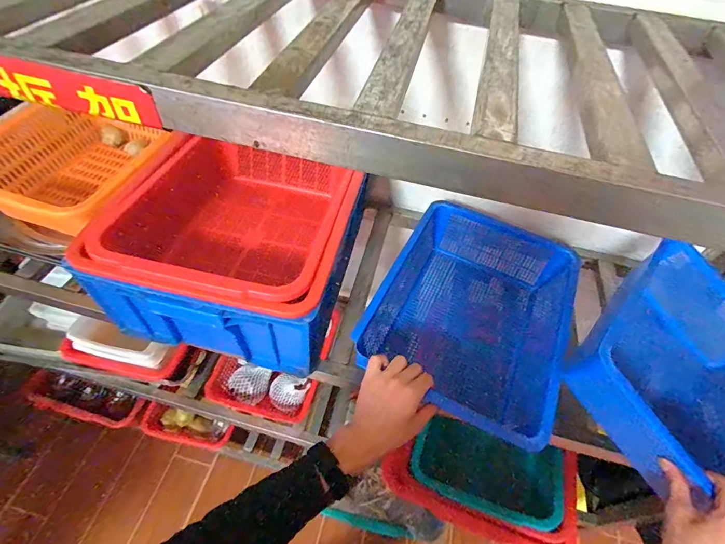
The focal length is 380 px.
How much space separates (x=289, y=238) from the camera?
774mm

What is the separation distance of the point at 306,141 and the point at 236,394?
0.869 m

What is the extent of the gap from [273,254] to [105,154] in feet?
1.451

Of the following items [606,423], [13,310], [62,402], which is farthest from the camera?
[62,402]

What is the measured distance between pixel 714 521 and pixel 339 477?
0.409 meters

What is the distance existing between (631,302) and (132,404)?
4.824 ft

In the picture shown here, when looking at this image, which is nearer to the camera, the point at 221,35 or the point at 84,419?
the point at 221,35

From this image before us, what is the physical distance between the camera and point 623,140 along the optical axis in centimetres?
30.8

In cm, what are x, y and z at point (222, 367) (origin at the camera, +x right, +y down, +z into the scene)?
(-37.6, 25.8, 103.6)

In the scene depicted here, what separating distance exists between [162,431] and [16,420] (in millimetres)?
418

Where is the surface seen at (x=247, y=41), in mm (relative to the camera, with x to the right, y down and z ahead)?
(-188, -378, 628)

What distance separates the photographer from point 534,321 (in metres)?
0.739

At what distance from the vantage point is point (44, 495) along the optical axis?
1.243 metres

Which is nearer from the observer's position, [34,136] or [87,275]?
[87,275]

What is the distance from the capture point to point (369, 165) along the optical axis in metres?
0.311

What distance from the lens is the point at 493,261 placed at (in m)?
0.782

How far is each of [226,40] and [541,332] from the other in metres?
0.685

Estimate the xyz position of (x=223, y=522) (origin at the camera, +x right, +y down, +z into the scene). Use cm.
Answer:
(-15.7, 28.5, 43.6)

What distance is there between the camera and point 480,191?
299 millimetres

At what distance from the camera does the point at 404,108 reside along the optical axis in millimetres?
733

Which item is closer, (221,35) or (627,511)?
(221,35)

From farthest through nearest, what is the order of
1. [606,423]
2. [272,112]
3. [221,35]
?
[606,423] > [221,35] > [272,112]

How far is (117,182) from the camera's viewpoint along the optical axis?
59.5cm
